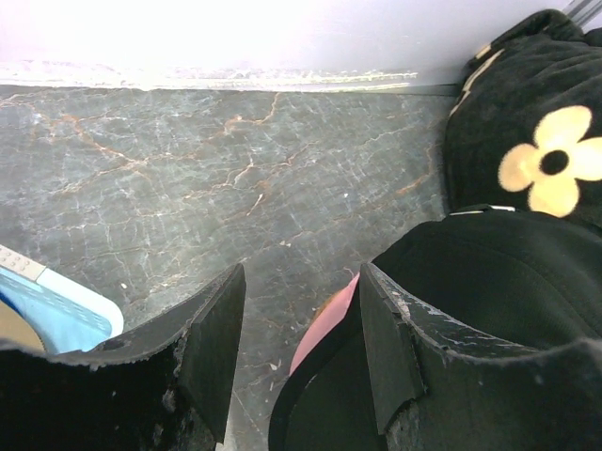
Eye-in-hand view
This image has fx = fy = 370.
Looking at this photo, what's the depth of point column 489, row 368? A rough figure will do. Reply in plain English.
From where the picture was taken, point column 489, row 368 is about 4 cm away.

What distance separates point column 113, row 341 from the camera? A rough figure will do. Reply in plain English.
The range from the camera to point column 113, row 341 is 8 cm.

Quick one: point column 562, row 67 or point column 342, row 379, which is farther out from the camera? Reply in plain English.
Given point column 342, row 379 and point column 562, row 67, the farther one from the lens is point column 562, row 67.

Camera-to-point column 38, row 225 range? A rough figure will do. Reply in plain English.
The depth of point column 38, row 225 is 32 cm.

Tell me how far into the scene point column 351, row 380 sits, measured from the camera. A rough figure will do. Reply in plain English.
From where the picture was taken, point column 351, row 380 is about 24 cm away.

How far do you reckon point column 562, row 67 is from point column 113, row 341? A rough figure will do. Reply in plain English.
Point column 113, row 341 lies at a distance from point column 562, row 67 of about 52 cm.

Need depth of point column 492, row 154 from the camera. A rough figure will do. Reply in plain English.
From where the picture was taken, point column 492, row 154 is about 42 cm away.

